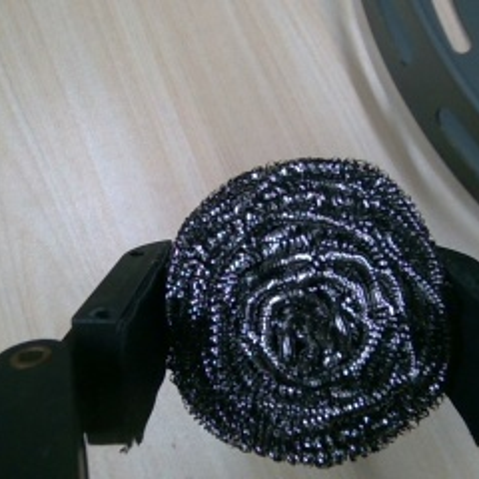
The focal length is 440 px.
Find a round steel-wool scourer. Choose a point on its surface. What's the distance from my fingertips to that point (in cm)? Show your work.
Where the fingertips would meet: pixel (285, 264), depth ≈ 11.2 cm
Round steel-wool scourer: pixel (306, 312), depth ≈ 6.4 cm
Forward = object depth - fingertip depth = 6.4 - 11.2 = -4.8 cm
Right of the fingertips ≈ -0.1 cm
Down from the fingertips ≈ 0.4 cm
Straight-line distance = √(forward² + right² + down²) = √((-4.8)² + (-0.1)² + 0.4²) = 4.8 cm
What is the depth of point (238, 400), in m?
0.066
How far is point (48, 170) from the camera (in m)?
0.186
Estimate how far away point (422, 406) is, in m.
0.066
